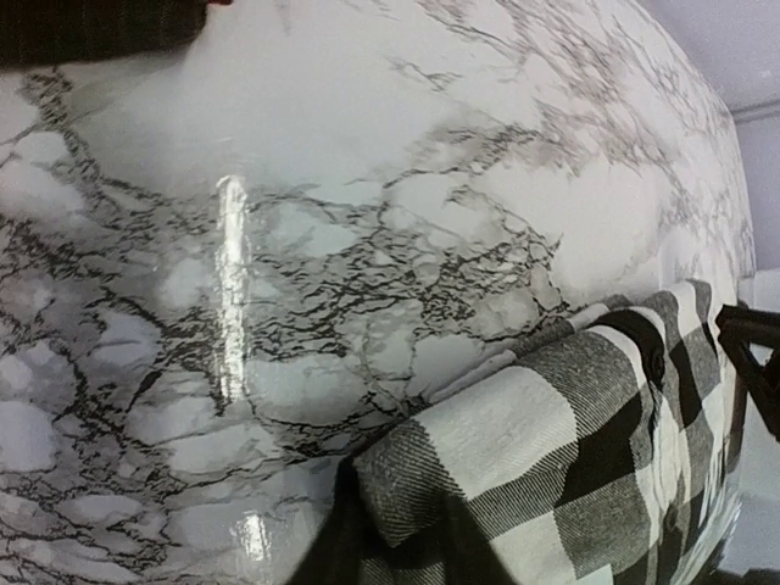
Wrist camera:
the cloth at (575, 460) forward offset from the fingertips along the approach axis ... 1.7 centimeters
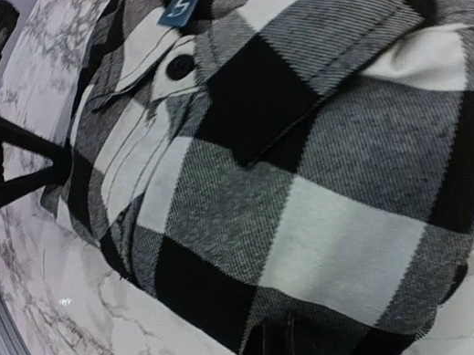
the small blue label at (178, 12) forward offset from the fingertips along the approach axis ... 7.5 centimeters
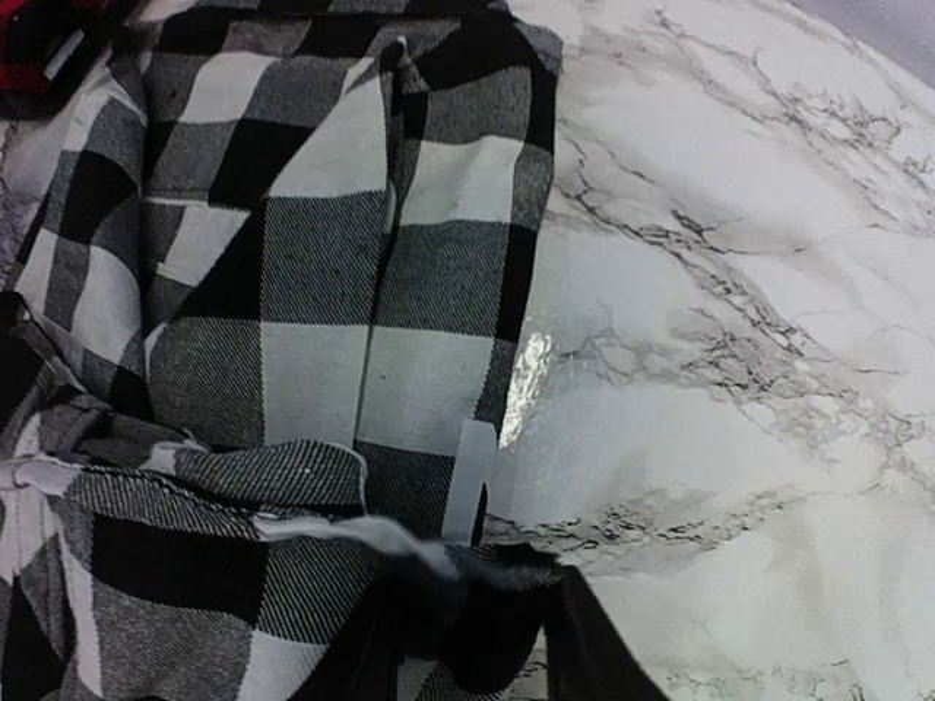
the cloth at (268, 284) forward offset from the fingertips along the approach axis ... 7.6 centimeters
